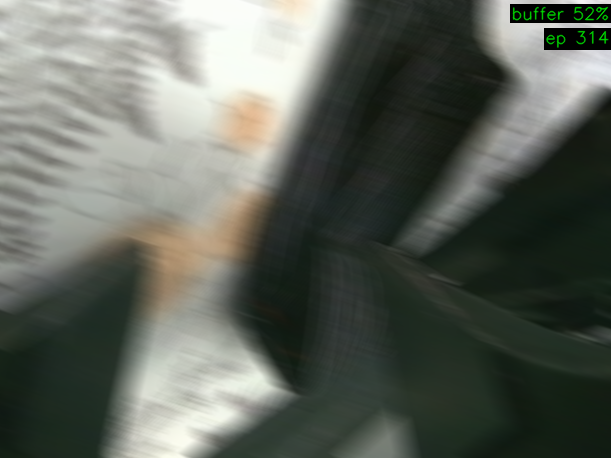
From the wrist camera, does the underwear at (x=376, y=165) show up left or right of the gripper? right
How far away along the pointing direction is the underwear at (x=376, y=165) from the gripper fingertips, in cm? about 4.4 cm
